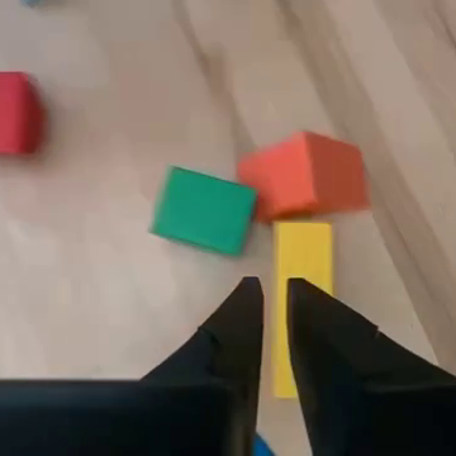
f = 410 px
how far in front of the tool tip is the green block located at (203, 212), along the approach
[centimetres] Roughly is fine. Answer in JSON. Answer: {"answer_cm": 6}
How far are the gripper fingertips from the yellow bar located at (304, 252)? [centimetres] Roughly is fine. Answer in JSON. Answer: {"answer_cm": 6}
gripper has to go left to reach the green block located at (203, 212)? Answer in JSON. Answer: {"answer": true}
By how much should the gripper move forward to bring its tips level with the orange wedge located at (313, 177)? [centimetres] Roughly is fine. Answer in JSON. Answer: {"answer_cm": 6}
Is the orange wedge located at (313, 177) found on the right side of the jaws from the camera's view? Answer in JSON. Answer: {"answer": true}
